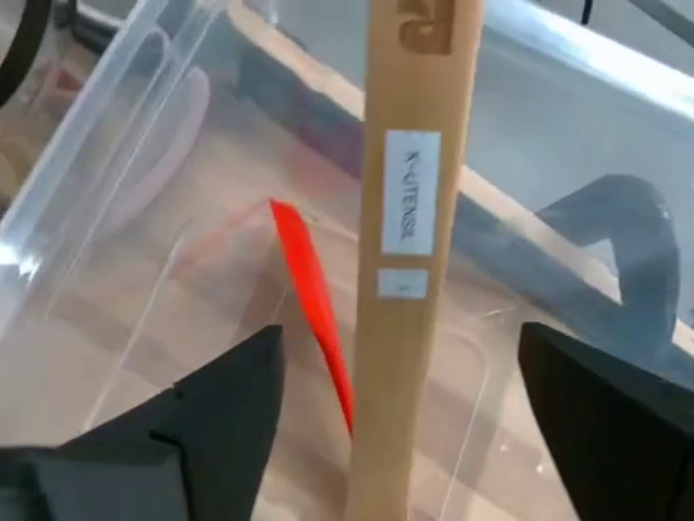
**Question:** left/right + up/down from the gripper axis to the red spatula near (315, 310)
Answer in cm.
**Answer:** Left by 3.4 centimetres, down by 4.0 centimetres

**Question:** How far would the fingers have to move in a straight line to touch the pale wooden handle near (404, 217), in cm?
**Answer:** 2.9 centimetres

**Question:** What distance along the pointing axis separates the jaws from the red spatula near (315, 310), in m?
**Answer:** 0.095 metres

